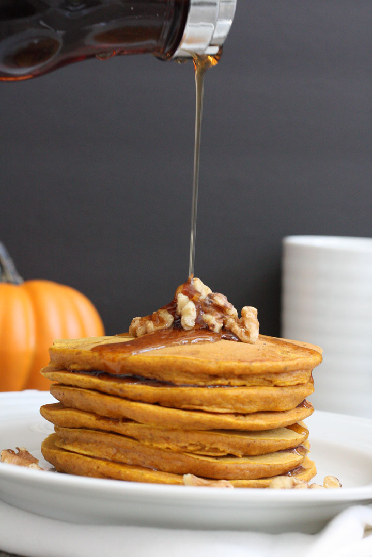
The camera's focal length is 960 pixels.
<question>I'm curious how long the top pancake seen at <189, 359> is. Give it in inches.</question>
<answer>4.0 in</answer>
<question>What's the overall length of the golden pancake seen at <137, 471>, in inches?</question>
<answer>4.0 in</answer>
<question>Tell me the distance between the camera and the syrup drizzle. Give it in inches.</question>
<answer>16.3 in</answer>
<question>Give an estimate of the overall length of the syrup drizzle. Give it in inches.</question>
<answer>3.8 in</answer>
